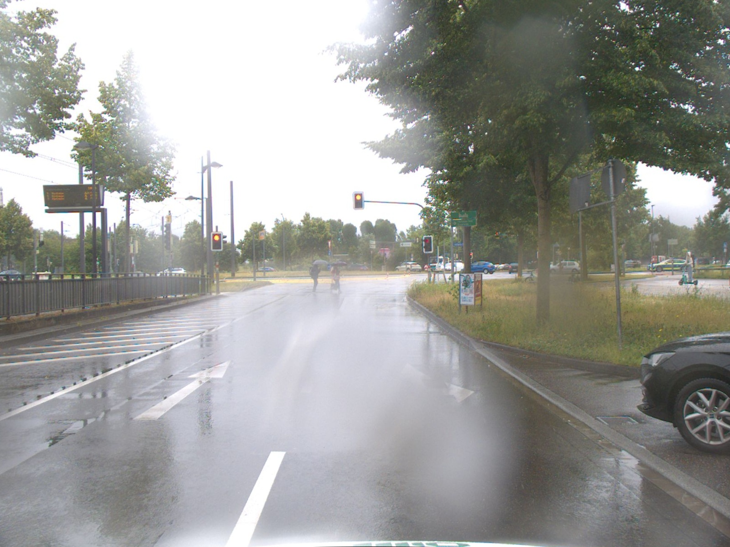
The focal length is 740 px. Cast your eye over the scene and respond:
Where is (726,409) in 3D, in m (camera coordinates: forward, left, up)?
(5.99, -2.95, -1.06)

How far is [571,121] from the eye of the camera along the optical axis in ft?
51.2

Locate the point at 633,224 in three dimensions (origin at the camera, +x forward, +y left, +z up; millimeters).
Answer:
(58316, -21289, 3704)

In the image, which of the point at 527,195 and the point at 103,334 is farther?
the point at 527,195

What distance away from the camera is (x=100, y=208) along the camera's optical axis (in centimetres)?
2208

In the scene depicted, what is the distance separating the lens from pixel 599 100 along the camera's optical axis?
1470 cm

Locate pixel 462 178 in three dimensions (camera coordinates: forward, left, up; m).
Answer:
(23.17, -3.08, 2.85)

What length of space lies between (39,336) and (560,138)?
37.4 ft

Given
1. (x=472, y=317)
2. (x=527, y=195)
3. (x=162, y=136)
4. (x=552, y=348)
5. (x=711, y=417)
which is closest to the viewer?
(x=711, y=417)

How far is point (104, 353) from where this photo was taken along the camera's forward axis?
43.1 feet

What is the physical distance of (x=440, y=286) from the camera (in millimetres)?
33660

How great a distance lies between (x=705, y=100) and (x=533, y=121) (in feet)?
13.0

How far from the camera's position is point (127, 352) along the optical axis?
44.0 ft

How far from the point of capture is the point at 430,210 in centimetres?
3558

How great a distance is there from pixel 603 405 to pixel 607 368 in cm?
313

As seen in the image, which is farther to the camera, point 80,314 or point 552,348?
point 80,314

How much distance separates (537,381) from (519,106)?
6128 millimetres

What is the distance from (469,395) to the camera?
906cm

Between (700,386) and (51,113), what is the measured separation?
1382 cm

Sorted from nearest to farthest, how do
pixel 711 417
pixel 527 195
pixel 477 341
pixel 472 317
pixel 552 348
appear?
pixel 711 417
pixel 552 348
pixel 477 341
pixel 472 317
pixel 527 195

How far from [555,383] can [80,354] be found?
8.16 meters

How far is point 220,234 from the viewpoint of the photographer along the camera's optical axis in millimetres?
39428

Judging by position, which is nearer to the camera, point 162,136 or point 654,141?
point 654,141
